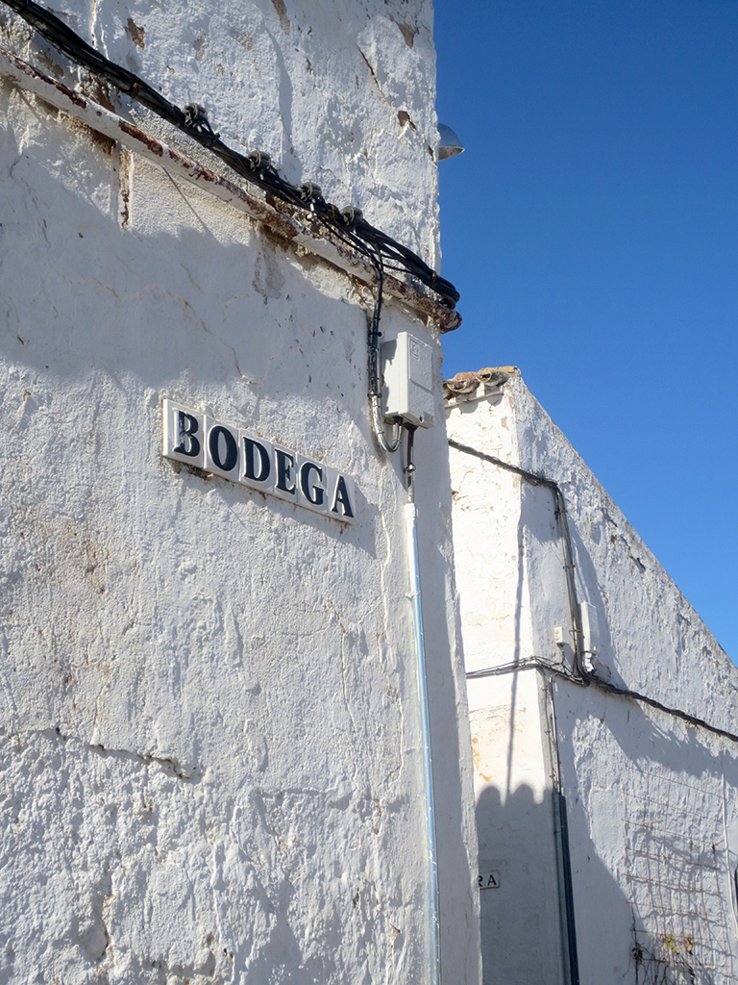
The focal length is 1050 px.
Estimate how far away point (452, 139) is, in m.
6.086
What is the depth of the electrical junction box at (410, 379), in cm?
430.5
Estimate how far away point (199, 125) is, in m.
3.648
